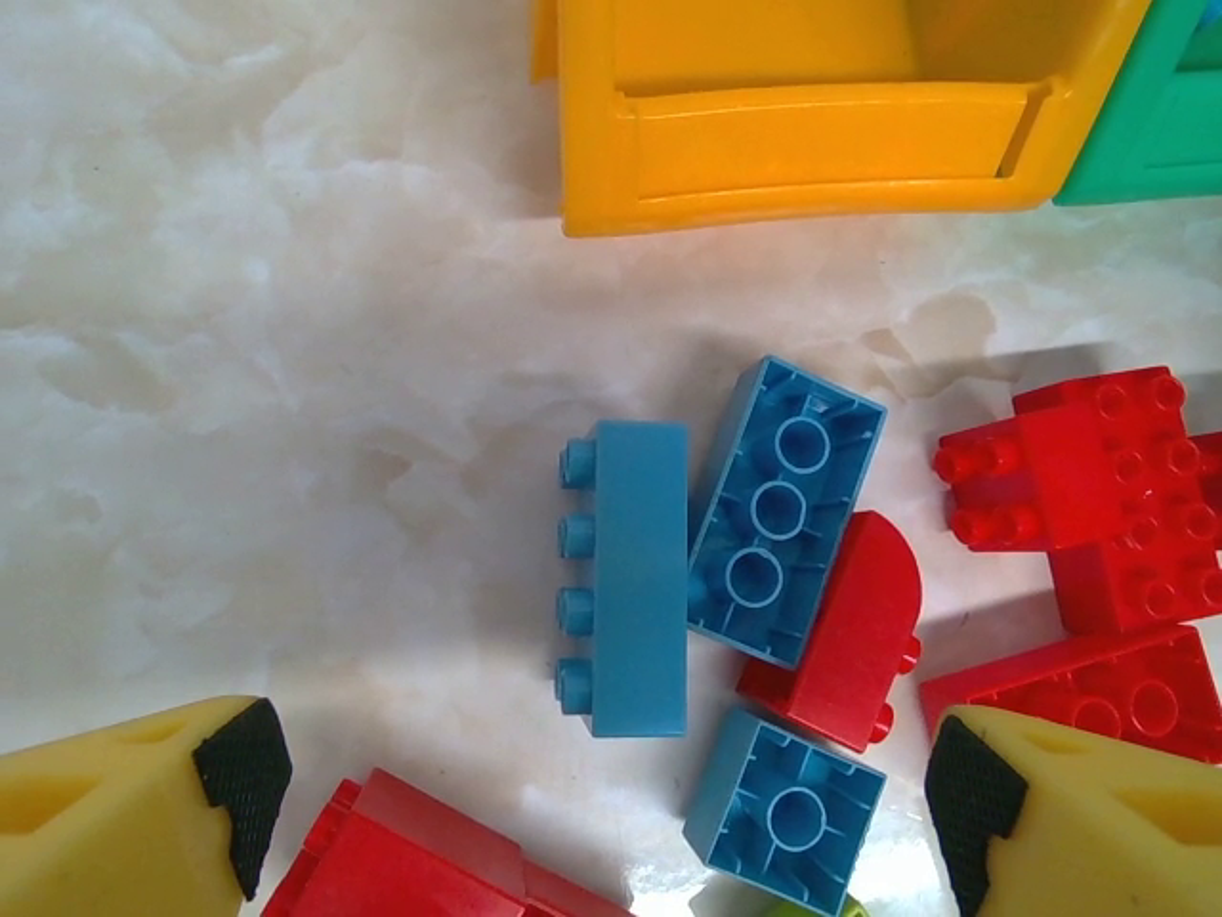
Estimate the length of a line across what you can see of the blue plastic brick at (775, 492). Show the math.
True size ≈ 6.4 cm
Endpoints: (724, 641), (816, 376)
Apparent size = √((816 - 724)² + (641 - 376)²) = 281 px
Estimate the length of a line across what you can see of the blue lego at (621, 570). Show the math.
True size ≈ 6.2 cm
Endpoints: (621, 421), (621, 736)
Apparent size = 736 - 421 = 315 px
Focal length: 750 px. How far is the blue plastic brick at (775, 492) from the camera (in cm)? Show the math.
Distance = focal length · true size / apparent size = 750 · 6.4 / 281 = 17.1 cm
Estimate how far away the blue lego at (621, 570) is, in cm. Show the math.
Distance = focal length · true size / apparent size = 750 · 6.2 / 315 = 14.8 cm
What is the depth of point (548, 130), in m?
0.194
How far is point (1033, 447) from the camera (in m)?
0.169
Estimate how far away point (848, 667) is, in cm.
15.5
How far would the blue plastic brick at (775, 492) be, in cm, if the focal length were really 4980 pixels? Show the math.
Distance = focal length · true size / apparent size = 4980 · 6.4 / 281 = 113.4 cm
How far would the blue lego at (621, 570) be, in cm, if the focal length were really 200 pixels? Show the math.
Distance = focal length · true size / apparent size = 200 · 6.2 / 315 = 3.9 cm
